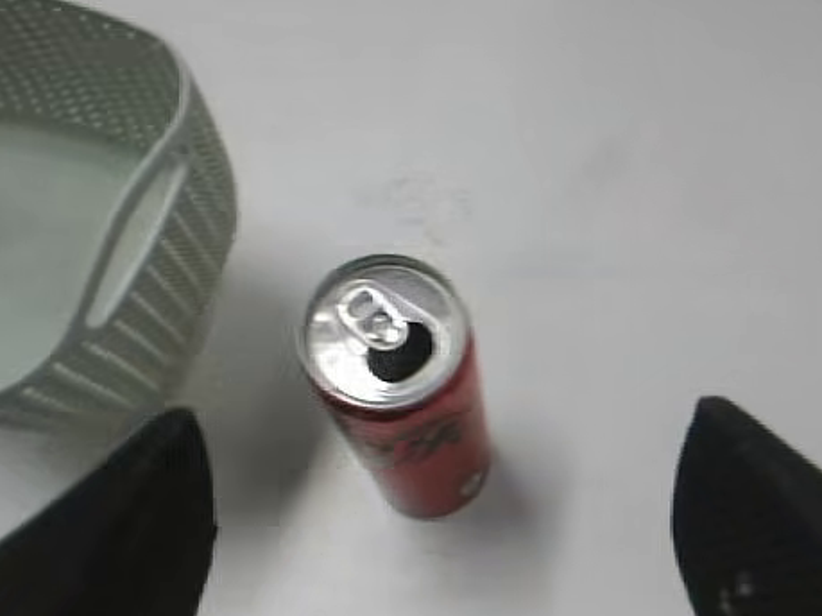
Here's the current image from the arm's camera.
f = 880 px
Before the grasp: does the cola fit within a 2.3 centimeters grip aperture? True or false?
False.
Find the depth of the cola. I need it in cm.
26.4 centimeters.
